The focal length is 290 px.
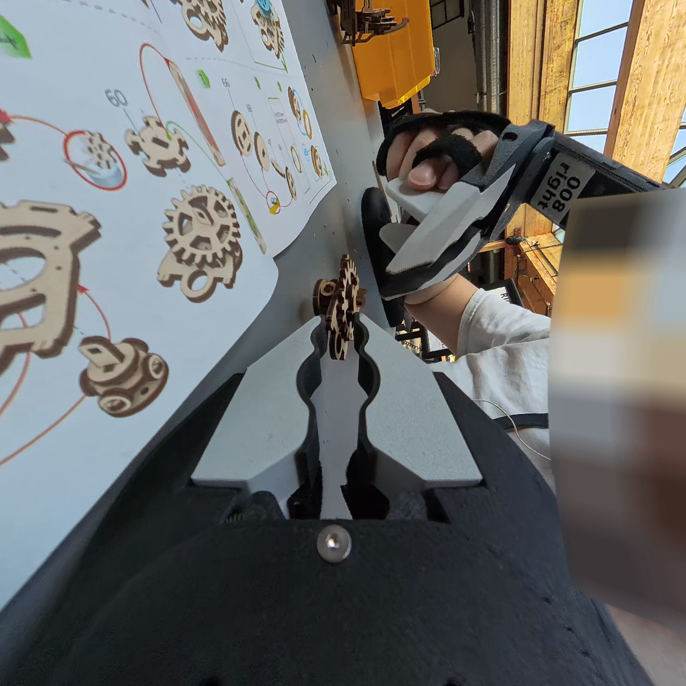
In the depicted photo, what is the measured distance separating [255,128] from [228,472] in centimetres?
14.6

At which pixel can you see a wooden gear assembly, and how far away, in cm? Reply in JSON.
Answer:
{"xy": [340, 308], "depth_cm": 14.2}

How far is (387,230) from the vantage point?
21.9cm

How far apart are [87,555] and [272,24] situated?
25.6cm

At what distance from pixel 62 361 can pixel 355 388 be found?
0.661 feet

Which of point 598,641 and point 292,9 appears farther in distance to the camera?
point 292,9

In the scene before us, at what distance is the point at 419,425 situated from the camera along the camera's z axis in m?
0.076

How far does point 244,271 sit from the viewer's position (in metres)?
0.092

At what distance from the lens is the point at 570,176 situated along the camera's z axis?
0.200 metres

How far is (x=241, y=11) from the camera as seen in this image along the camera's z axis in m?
0.139

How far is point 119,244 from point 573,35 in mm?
7923

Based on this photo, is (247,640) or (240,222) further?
(240,222)

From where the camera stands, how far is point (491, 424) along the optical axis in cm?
7.7

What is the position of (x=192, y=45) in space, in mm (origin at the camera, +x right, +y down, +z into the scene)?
(-53, -105, 102)

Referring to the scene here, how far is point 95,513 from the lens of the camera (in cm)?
6.1

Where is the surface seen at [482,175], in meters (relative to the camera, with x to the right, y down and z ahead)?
(0.078, -0.093, 0.160)

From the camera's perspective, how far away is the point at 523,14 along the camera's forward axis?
4.720 metres
